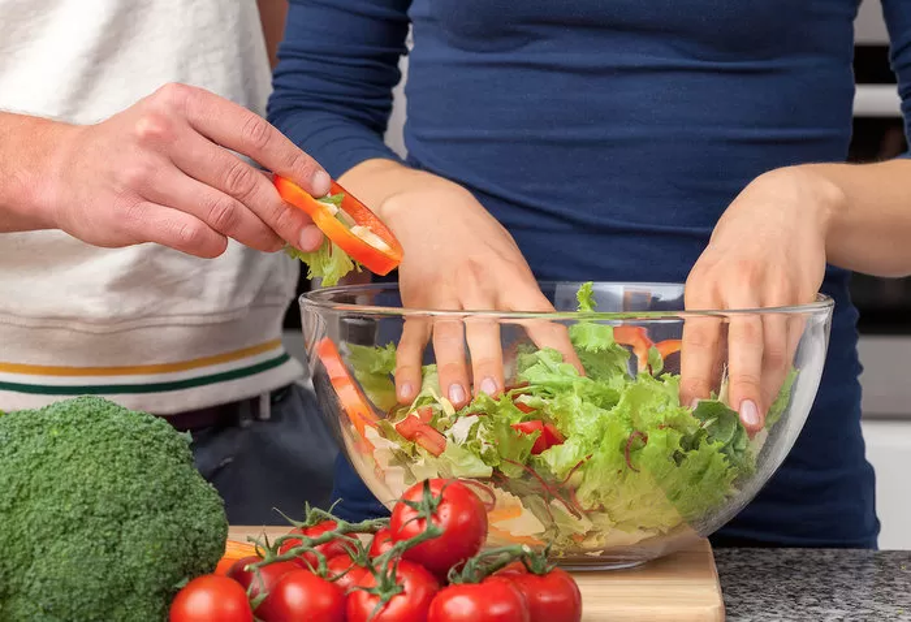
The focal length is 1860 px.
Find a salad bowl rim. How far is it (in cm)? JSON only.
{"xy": [333, 305], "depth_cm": 100.7}
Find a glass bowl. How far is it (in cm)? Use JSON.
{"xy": [566, 419], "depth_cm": 96.2}
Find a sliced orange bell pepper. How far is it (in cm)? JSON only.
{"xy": [341, 233], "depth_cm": 100.7}
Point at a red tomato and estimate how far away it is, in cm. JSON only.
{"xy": [445, 517], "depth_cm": 89.1}
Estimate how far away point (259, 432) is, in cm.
134.6
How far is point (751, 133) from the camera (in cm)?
116.6
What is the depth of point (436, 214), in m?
1.06
